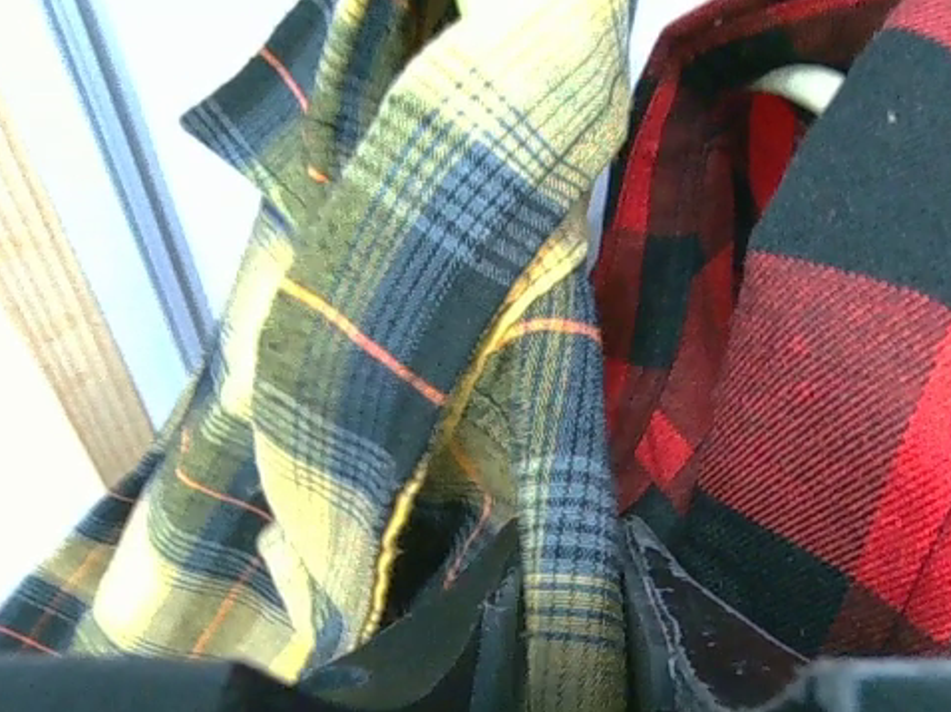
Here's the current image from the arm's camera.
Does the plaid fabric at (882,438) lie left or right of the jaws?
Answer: right
